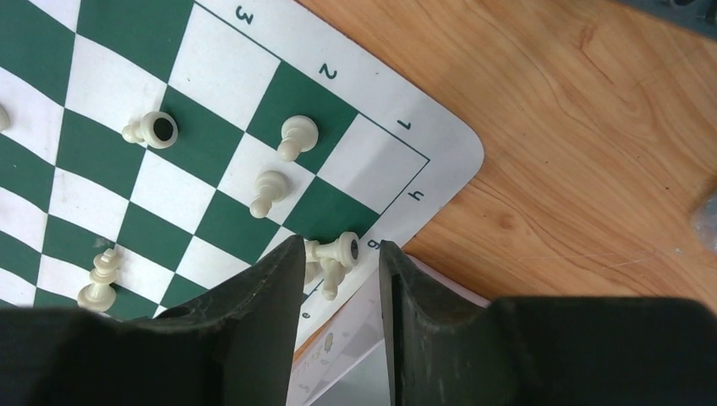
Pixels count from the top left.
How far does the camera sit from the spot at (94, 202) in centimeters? Its depth is about 19.4 centimeters.
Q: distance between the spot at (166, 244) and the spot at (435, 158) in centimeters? Close to 15.6 centimeters.
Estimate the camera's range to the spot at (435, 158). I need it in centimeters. Looks like 15.9 centimeters.
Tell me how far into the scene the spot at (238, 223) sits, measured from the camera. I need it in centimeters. 19.2 centimeters.
